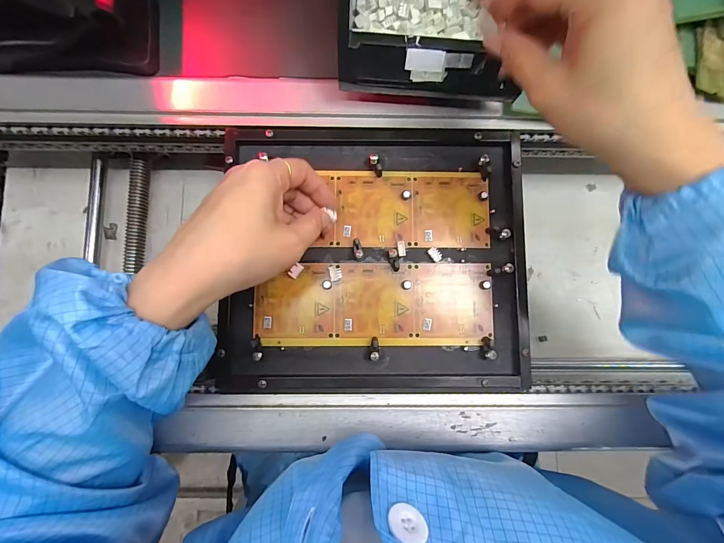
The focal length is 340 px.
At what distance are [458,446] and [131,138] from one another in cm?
40.8

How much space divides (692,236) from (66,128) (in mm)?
474

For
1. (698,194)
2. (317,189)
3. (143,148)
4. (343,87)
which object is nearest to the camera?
(698,194)

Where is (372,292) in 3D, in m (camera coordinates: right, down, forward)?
(0.010, 0.019, 0.310)

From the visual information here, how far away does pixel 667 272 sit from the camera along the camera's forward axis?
17.8 centimetres

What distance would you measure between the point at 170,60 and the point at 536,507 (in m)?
0.469

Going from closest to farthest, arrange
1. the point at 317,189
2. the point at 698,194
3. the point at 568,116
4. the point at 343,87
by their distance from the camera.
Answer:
the point at 698,194 < the point at 568,116 < the point at 317,189 < the point at 343,87

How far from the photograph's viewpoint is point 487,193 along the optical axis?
31.4 centimetres

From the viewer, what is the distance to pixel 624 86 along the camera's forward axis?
0.166 meters

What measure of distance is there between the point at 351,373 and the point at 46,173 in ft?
1.436

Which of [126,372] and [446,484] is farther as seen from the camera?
[446,484]

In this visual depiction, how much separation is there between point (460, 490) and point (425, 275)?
16.9cm

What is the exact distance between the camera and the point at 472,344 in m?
0.306

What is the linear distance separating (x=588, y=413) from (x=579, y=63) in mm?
274

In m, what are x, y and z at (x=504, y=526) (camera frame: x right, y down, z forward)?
(0.072, 0.130, 0.174)

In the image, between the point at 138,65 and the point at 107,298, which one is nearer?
the point at 107,298

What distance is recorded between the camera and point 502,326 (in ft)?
1.015

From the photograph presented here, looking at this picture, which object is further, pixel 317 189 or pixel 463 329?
pixel 463 329

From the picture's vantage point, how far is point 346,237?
0.315 m

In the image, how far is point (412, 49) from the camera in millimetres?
268

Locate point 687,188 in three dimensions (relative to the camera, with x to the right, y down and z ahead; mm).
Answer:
(158, -40, 166)

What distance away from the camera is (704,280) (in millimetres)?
165

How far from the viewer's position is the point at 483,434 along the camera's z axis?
0.292 m
